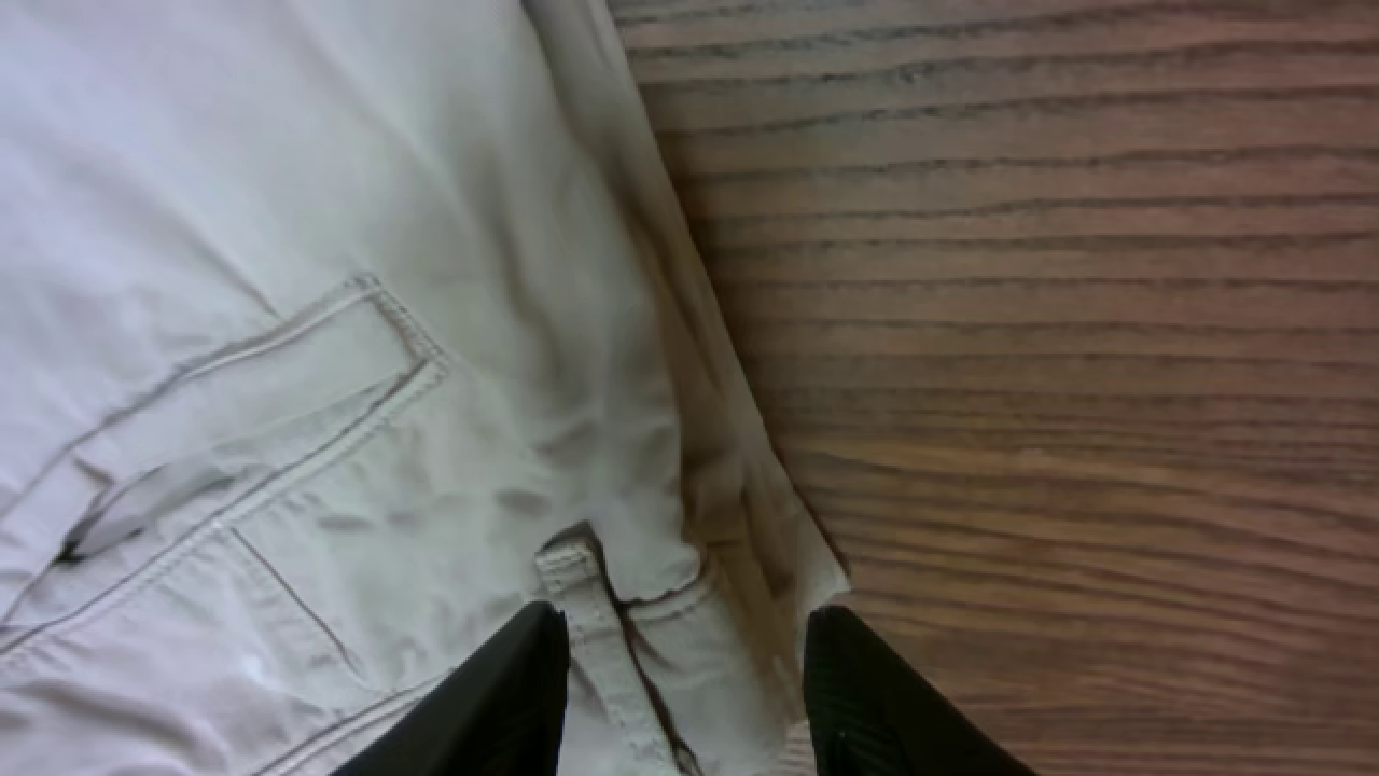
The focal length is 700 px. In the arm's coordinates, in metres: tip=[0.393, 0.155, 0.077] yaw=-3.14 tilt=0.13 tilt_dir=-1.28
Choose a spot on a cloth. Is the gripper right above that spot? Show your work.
Cloth: pixel (371, 365)
Going straight down, the gripper lands at: (695, 438)
Offset right in the image ~ -0.080 m
Offset up in the image ~ 0.015 m
Image right, in the arm's axes = (cos(yaw), sin(yaw)) = (cos(-3.14), sin(-3.14)) = (-1.000, -0.002)
Image up, in the arm's axes = (-sin(yaw), cos(yaw)) = (0.002, -1.000)
Move = offset right * image right + offset up * image up = -0.080 * (-1.000, -0.002) + 0.015 * (0.002, -1.000) = (0.080, -0.015) m
New position = tip + move = (0.393, 0.155) + (0.080, -0.015) = (0.473, 0.140) m
Distance to move = sqrt(0.080**2 + (-0.015)**2) = 0.081 m
Lined up (within 0.02 m)? 0.081 >= 0.02, so no
